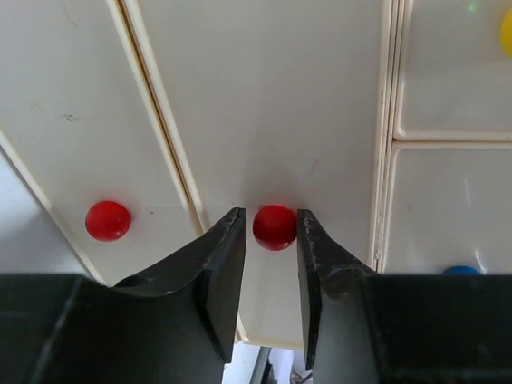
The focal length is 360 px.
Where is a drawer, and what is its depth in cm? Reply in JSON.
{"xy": [83, 137], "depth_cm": 14.0}
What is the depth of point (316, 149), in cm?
12.9
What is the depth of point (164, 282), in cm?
7.3
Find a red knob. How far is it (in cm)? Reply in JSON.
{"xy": [107, 222], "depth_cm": 15.9}
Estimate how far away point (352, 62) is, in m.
0.108
